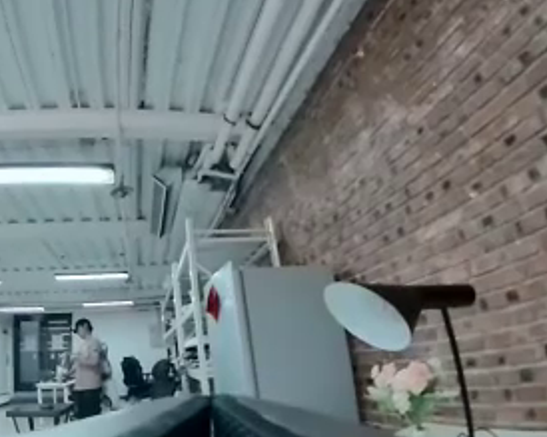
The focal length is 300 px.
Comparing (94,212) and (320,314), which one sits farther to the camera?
(94,212)

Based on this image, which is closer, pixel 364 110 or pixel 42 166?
pixel 364 110

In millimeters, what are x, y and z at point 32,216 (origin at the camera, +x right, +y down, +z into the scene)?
(-2780, -70, 2834)

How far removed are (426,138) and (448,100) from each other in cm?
16.1

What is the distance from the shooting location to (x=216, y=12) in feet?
5.176

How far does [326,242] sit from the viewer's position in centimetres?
169.2

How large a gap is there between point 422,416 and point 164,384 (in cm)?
180.7

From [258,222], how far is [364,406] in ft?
5.257

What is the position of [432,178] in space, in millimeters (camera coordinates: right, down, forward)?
(593, -152, 1101)

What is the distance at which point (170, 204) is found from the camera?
2888 millimetres

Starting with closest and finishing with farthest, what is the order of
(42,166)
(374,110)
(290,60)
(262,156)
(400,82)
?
(400,82)
(374,110)
(290,60)
(42,166)
(262,156)

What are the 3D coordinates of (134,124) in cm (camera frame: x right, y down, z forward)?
(-96.6, -69.0, 196.5)

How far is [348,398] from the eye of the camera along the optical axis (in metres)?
1.278

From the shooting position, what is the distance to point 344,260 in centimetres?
154.8

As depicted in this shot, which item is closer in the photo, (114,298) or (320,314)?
(320,314)

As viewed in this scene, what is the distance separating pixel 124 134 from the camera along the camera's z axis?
1994 mm

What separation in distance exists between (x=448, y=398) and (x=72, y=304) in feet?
16.369

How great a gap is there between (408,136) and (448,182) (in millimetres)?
265

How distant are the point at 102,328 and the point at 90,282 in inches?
30.48

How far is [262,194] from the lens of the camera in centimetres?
244.9

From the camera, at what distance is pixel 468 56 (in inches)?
36.69

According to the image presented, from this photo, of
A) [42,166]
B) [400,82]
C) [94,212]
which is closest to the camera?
[400,82]

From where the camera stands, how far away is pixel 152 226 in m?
3.183
